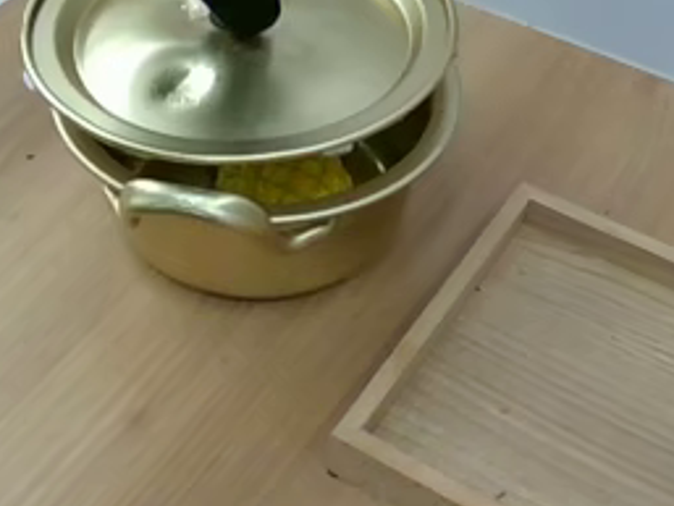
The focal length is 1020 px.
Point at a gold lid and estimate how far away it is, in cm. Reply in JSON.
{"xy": [129, 56], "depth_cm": 38.6}
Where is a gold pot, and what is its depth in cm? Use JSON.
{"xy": [302, 237], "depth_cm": 37.8}
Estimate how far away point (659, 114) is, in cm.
53.0
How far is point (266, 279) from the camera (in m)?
0.410
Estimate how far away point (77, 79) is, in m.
0.376
